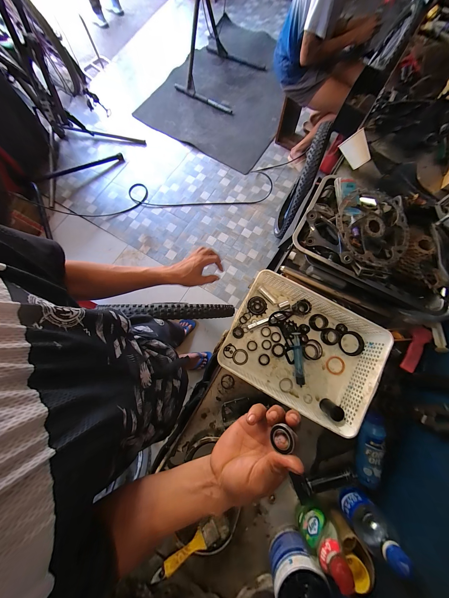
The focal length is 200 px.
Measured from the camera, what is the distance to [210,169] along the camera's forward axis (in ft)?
5.503

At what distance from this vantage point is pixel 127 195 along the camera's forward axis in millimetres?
1638

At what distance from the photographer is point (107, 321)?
1.079ft

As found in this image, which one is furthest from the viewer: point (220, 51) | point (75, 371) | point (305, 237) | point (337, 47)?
point (220, 51)

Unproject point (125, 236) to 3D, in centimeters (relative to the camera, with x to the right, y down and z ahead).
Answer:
(-74.4, -47.4, 152.0)

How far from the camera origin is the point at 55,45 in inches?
62.66

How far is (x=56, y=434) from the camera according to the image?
183 millimetres

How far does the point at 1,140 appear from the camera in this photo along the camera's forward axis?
50.95 inches

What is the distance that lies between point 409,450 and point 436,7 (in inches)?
61.26

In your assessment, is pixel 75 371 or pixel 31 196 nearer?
pixel 75 371

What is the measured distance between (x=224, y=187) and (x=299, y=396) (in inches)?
64.35

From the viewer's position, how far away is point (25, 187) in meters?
1.523

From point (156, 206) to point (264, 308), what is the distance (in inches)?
58.40

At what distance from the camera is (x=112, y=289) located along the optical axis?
0.457m

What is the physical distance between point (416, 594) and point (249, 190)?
188.5 centimetres

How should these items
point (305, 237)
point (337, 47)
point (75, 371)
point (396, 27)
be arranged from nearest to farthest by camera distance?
point (75, 371), point (305, 237), point (337, 47), point (396, 27)

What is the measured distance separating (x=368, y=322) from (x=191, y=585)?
2.220ft

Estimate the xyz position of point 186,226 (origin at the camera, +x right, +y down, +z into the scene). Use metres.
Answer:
(-0.290, -0.556, 1.554)

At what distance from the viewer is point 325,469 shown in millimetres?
474

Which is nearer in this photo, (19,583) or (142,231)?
(19,583)

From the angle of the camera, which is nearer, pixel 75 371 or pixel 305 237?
pixel 75 371

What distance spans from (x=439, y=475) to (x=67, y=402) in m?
0.607

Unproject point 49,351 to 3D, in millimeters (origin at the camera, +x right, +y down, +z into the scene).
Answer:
(-182, 54, 209)
